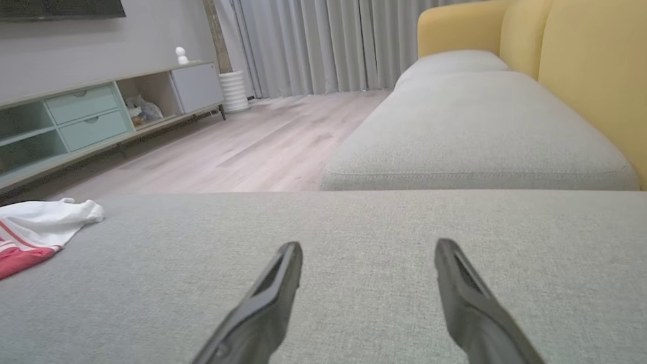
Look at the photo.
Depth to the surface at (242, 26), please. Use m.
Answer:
3.914 m
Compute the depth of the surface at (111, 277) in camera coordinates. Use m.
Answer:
0.333 m
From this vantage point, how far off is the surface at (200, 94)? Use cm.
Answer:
288.6 cm
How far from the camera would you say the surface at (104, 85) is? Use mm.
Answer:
2192 mm
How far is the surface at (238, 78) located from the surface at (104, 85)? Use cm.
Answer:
136.1 cm
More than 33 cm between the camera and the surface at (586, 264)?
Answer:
no
